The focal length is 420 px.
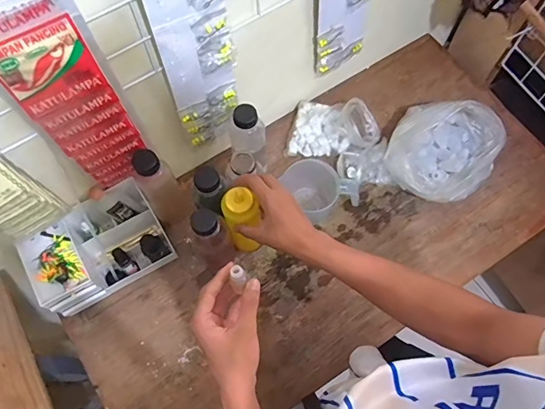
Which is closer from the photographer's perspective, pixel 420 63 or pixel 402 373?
pixel 402 373

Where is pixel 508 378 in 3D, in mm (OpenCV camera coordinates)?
(195, 145, 335)

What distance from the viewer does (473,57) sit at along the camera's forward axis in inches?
42.70

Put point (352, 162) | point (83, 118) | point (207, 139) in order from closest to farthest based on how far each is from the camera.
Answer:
point (83, 118), point (207, 139), point (352, 162)

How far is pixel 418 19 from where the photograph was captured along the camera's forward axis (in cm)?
95.3

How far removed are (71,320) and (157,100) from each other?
41.7cm

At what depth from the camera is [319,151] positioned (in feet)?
2.855

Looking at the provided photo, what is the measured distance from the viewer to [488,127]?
815mm

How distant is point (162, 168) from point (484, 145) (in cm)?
60.5

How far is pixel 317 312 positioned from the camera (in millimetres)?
747

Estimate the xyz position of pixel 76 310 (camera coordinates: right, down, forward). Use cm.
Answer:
(-35.4, 19.3, 73.7)

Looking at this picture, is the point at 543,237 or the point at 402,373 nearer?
the point at 402,373

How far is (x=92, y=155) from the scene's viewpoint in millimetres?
623

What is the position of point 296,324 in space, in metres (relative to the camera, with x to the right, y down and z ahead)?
(0.042, 0.220, 0.742)

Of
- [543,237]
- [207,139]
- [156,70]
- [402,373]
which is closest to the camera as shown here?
[402,373]

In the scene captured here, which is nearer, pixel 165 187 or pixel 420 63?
pixel 165 187

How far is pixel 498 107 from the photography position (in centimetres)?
93.6

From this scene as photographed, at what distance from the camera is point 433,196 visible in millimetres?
796

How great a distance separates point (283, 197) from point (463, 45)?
750mm

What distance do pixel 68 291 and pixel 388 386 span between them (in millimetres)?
530

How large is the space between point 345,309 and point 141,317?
37.4 centimetres

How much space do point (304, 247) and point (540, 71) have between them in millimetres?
670

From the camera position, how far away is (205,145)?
0.797 metres
